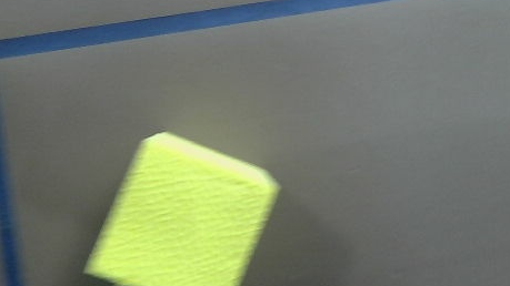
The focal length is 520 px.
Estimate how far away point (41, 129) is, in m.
0.27
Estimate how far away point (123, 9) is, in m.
0.28
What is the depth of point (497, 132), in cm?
30.4
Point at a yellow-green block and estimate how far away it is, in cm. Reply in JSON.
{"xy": [190, 212], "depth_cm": 22.1}
